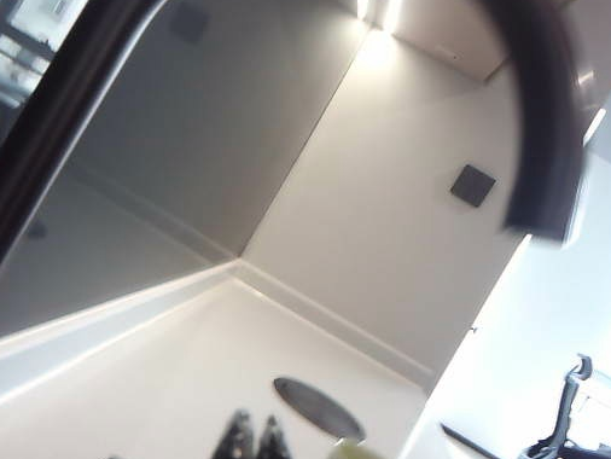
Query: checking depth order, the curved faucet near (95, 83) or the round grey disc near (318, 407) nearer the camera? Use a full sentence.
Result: Measured from the camera, the closer of the curved faucet near (95, 83) and the round grey disc near (318, 407) is the curved faucet.
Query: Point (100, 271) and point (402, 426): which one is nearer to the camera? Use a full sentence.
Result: Of the two, point (100, 271) and point (402, 426), the one nearest the camera is point (100, 271).
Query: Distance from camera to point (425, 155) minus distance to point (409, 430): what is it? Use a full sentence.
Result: From the viewpoint, point (425, 155) is farther than point (409, 430) by approximately 37.2 centimeters.
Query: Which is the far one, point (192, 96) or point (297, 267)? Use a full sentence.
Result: Ranking point (192, 96) and point (297, 267) by depth, the farther comes out as point (297, 267).
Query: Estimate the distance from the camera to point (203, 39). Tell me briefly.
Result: The image puts point (203, 39) at a depth of 56.2 centimeters.
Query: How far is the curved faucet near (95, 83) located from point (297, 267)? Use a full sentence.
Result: The 3D distance between the curved faucet near (95, 83) and point (297, 267) comes to 121.6 centimeters.
